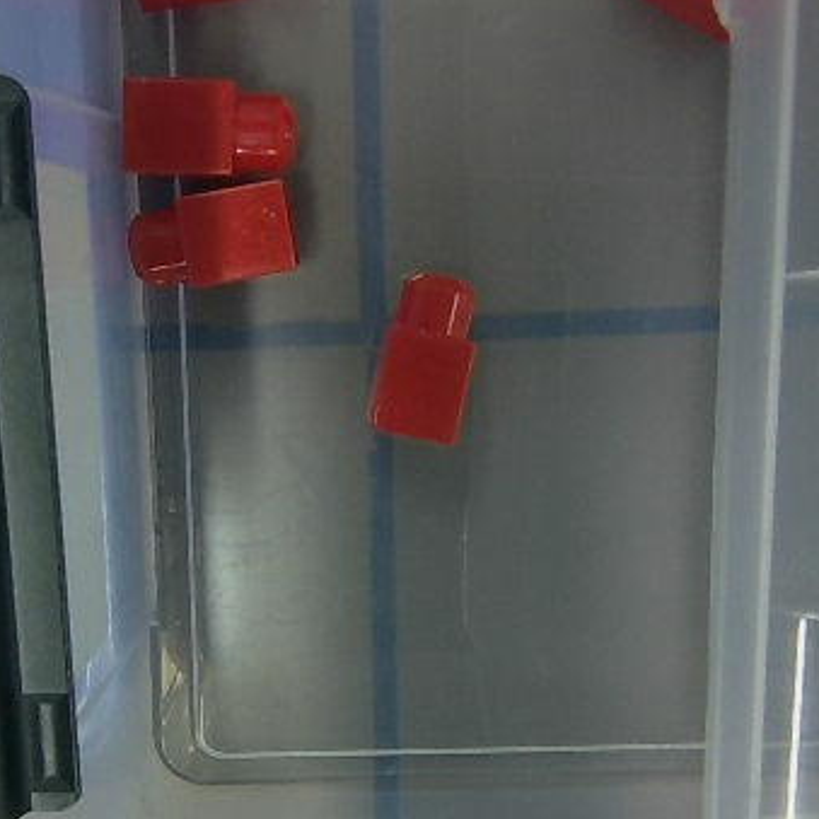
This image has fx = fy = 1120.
(1) Can u tell how long the red block at 426,363 is
Use centimeters. Use a full sentence.
Solution: The actual length of the red block at 426,363 is close to 5.6 centimetres.
(2) What's the distance from my viewpoint to the red block at 426,363 (centimeters)? Use a full sentence.
Solution: The red block at 426,363 appears at a camera distance of 38.5 centimetres.
(3) Give your best guess for how wide the red block at 426,363 is. Use centimeters. Use a full sentence.
Solution: The estimated width of the red block at 426,363 is 3.0 centimetres.
